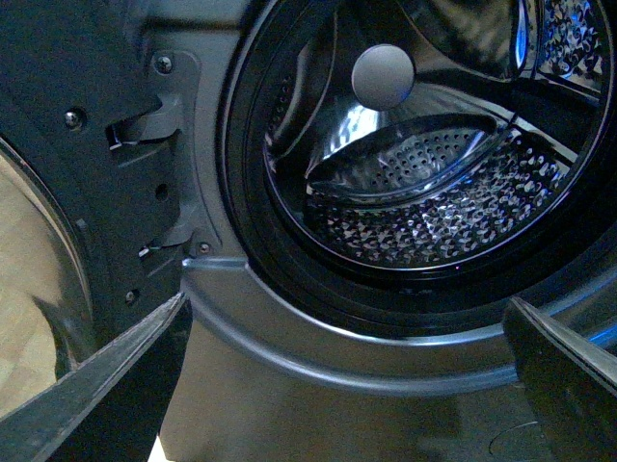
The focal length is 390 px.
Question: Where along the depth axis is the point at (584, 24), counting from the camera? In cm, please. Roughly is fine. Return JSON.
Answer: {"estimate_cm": 54}

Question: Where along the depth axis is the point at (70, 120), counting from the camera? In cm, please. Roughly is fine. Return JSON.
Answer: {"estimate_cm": 19}

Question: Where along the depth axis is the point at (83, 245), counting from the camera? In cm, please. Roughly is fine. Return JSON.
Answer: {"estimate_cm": 21}

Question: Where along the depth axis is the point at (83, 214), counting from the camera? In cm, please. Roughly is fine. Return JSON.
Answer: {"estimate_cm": 21}

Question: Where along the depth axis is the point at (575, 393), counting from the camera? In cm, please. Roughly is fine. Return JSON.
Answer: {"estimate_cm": 8}

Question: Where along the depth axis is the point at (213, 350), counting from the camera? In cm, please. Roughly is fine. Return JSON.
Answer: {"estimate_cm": 40}

